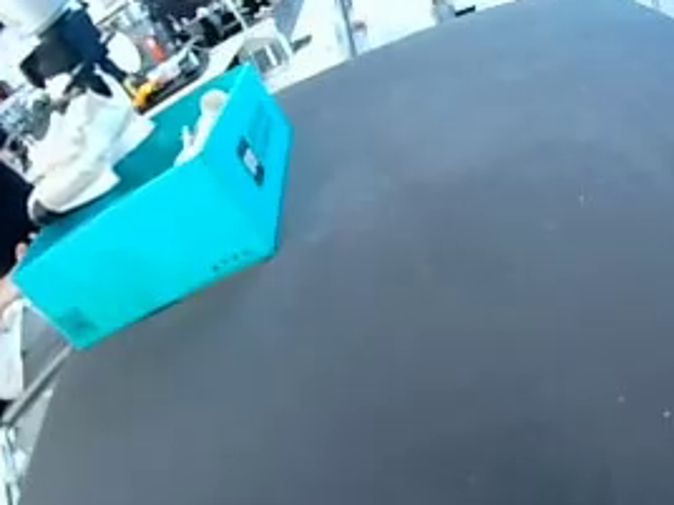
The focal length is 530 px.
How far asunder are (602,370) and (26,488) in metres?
0.569

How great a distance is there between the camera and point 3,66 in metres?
5.745

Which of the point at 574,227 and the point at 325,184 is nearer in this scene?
the point at 574,227

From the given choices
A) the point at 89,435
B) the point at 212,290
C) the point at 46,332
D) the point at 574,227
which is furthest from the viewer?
the point at 46,332

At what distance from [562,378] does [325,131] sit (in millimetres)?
568

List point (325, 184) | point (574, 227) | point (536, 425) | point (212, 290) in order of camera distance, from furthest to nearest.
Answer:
point (325, 184) → point (212, 290) → point (574, 227) → point (536, 425)

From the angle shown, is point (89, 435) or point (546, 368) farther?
point (89, 435)

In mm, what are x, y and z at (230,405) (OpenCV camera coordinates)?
(-89, 122, 415)

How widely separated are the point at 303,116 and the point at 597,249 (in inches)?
24.38

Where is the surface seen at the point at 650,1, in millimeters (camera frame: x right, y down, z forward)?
(1057, -974, 1512)

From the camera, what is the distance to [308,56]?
103.21 inches

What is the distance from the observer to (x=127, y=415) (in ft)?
1.555

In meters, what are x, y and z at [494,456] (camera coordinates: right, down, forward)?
(0.090, 0.114, 0.278)

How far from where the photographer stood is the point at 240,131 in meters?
0.618

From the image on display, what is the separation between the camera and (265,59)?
256.0 centimetres

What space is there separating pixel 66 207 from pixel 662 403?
2.248ft

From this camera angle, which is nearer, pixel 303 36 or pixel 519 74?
pixel 519 74

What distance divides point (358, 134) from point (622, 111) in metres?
0.344

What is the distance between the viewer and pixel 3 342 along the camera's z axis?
4.489 feet

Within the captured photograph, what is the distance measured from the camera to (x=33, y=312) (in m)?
1.456

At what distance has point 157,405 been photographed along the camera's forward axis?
462 mm

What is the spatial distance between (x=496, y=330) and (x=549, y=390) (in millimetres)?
66

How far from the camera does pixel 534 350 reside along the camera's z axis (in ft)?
1.058
